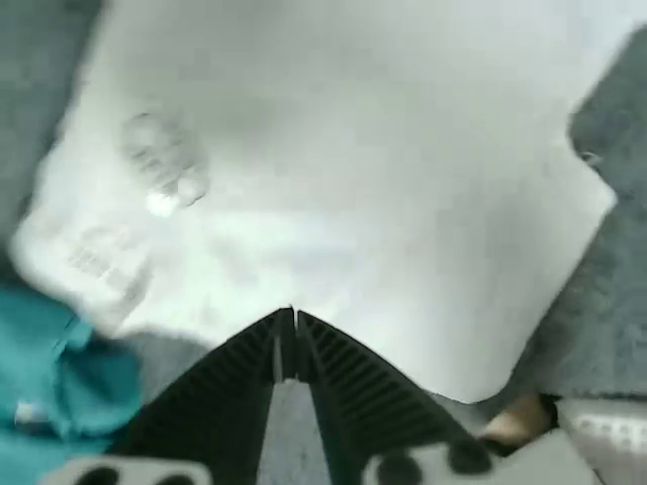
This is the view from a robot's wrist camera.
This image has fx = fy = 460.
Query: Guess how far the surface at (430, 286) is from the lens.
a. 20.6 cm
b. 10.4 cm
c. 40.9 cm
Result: a.
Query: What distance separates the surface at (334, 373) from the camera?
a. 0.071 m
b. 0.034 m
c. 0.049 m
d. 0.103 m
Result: d.
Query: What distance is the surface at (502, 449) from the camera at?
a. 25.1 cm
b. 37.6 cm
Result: a.
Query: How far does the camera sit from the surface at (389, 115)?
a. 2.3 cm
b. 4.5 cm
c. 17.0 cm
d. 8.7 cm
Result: c.
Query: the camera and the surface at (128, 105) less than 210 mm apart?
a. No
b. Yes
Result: b.
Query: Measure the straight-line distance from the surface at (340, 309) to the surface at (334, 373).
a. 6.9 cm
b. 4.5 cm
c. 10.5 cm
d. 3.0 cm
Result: c.
